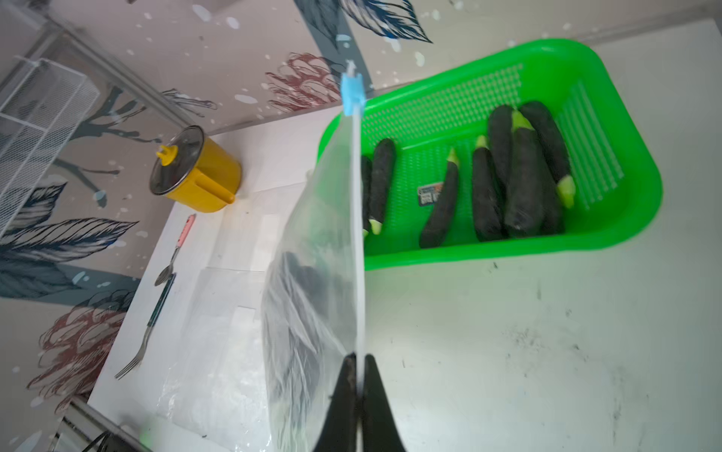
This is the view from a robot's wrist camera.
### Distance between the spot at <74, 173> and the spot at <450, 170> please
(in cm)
86.2 cm

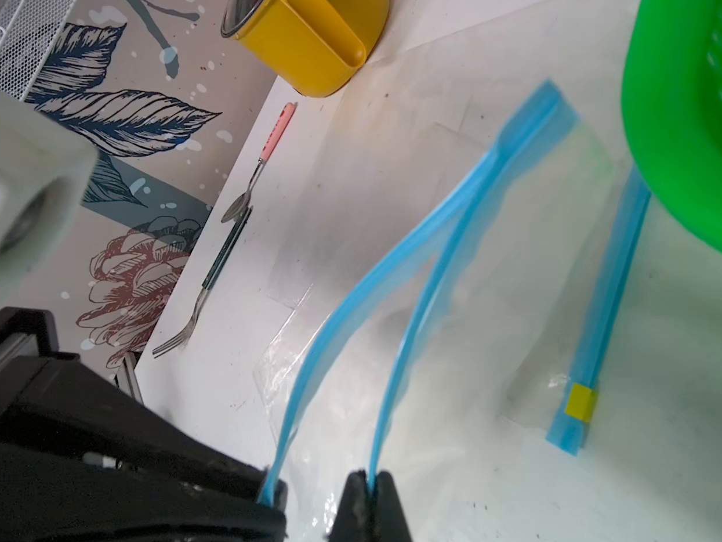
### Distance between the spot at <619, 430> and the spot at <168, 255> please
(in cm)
68.0 cm

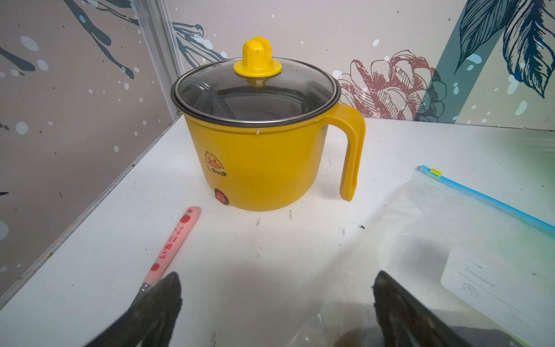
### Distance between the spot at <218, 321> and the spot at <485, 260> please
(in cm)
26.9 cm

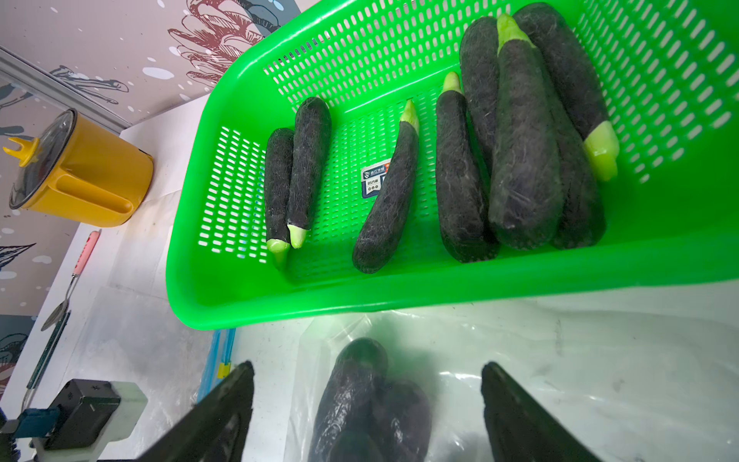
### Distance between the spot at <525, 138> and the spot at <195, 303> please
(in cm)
25.1 cm

